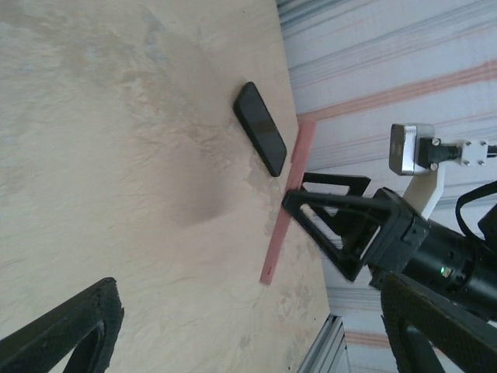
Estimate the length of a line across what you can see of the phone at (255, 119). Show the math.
Real size ≈ 14.9 cm
Endpoints: (240, 90), (281, 170)
Size in pixels = √((281 − 240)² + (170 − 90)²) = 90 px
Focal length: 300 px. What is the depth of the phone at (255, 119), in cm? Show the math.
Depth = focal length × real size / size in pixels = 300 × 14.9 / 90 = 49.7 cm
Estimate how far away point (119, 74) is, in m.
0.273
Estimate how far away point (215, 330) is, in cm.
33.6
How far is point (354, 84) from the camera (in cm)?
63.4
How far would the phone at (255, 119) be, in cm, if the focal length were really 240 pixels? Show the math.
Depth = focal length × real size / size in pixels = 240 × 14.9 / 90 = 39.7 cm
